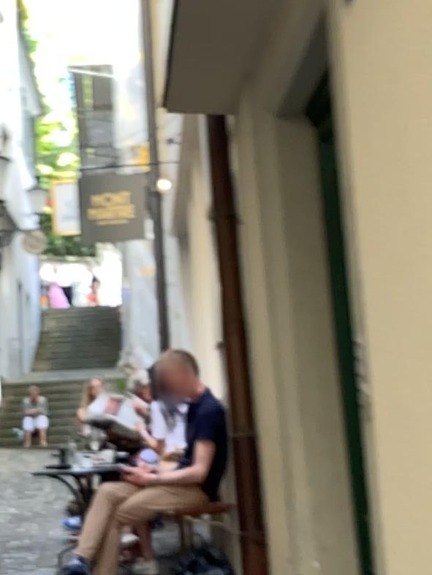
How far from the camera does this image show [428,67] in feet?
6.53

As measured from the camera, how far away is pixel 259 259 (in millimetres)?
4057

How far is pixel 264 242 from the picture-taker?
158 inches

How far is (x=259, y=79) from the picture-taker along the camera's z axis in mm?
4166

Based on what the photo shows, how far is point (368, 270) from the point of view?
2512 mm

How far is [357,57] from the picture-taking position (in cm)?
254

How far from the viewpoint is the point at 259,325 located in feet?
13.2

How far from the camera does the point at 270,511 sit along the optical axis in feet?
12.9
